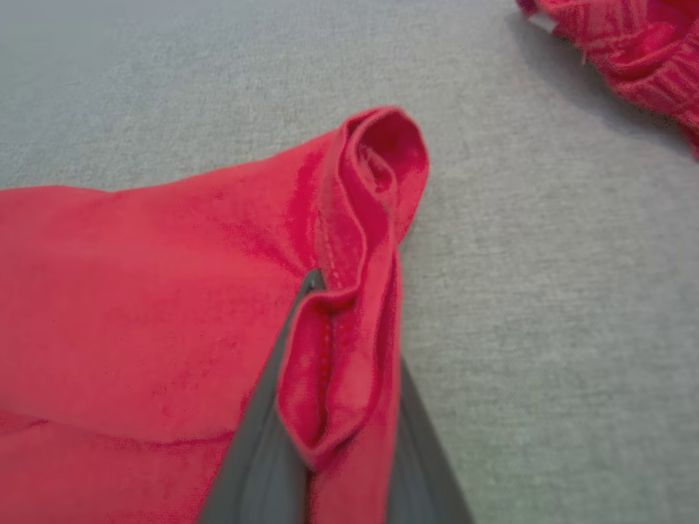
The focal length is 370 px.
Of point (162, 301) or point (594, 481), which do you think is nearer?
point (594, 481)

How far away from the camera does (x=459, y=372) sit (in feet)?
0.332

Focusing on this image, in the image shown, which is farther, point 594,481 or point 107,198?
point 107,198

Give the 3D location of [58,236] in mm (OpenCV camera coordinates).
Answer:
(-105, -9, 129)

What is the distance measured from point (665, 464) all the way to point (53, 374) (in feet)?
0.543

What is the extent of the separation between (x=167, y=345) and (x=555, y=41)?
0.677ft

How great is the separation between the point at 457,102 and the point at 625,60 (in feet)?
0.190

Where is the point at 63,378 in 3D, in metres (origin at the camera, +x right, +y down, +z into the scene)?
(-0.084, 0.034, 0.104)

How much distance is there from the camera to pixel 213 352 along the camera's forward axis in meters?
0.104

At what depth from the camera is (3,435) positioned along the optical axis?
9.9 centimetres

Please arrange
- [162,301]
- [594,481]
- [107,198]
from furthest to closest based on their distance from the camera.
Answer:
[107,198], [162,301], [594,481]

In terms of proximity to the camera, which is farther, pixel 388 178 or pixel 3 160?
pixel 3 160

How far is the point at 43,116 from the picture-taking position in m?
0.189

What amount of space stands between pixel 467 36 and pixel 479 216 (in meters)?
0.112

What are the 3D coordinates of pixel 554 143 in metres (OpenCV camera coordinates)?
(0.076, -0.044, 0.136)

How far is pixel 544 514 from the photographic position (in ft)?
0.279

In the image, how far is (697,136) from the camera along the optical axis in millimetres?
127

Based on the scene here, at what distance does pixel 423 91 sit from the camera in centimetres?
15.9

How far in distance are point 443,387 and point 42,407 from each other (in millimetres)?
114

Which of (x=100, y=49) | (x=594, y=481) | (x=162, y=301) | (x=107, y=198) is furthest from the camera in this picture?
(x=100, y=49)

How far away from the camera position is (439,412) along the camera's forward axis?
0.319 feet

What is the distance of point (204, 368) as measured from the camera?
0.102 meters

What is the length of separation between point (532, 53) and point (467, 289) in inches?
4.96
